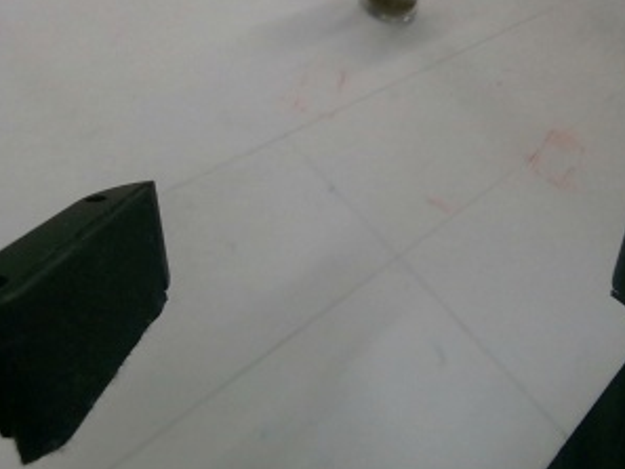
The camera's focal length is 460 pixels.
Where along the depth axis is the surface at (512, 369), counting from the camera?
0.193 m
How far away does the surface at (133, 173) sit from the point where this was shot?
0.226 m
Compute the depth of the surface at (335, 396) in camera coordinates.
0.179 m
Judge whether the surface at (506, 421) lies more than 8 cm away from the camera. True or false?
true
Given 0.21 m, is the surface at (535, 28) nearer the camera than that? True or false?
false
